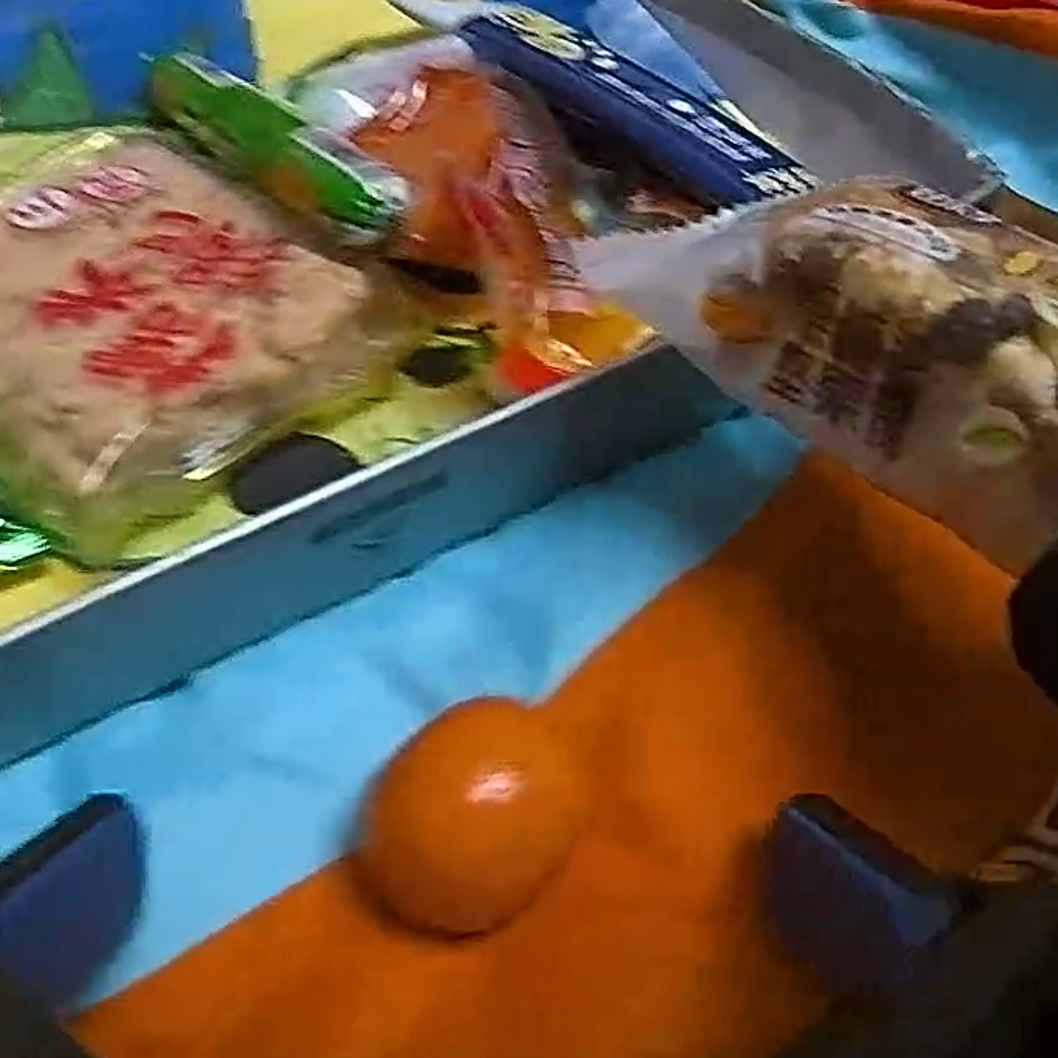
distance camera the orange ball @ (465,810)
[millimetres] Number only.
144
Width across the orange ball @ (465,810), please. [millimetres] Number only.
35
